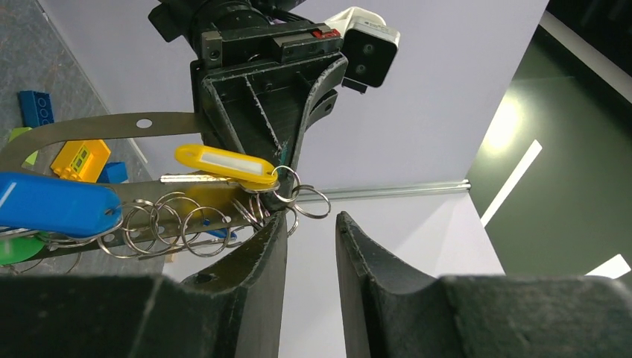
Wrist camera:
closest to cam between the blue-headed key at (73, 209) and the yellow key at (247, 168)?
The blue-headed key
